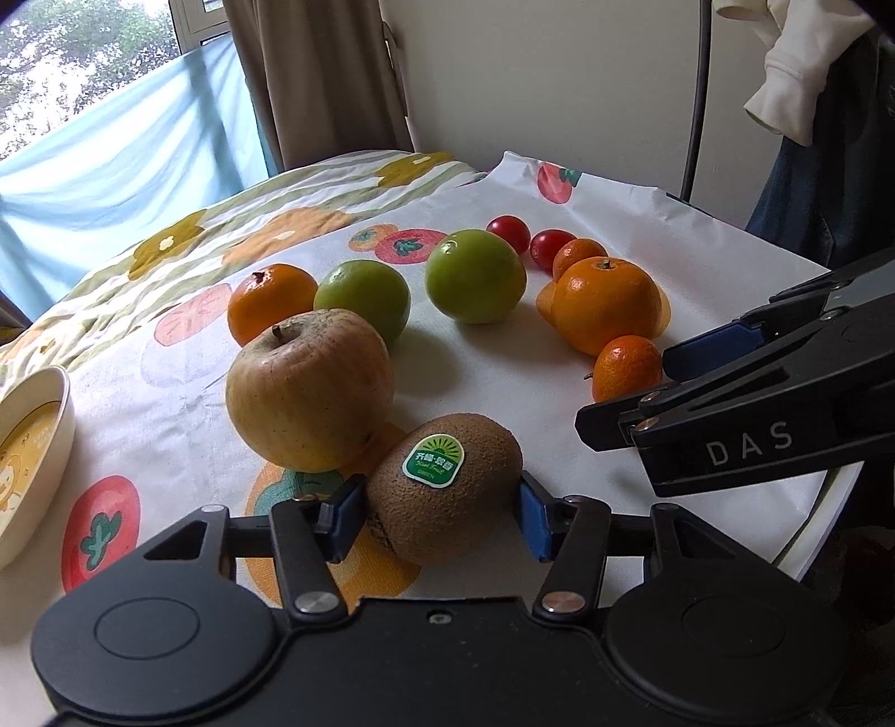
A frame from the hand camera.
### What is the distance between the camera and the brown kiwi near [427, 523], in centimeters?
Maybe 12.0 centimeters.

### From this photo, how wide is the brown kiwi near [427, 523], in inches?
I'd say 2.2 inches.

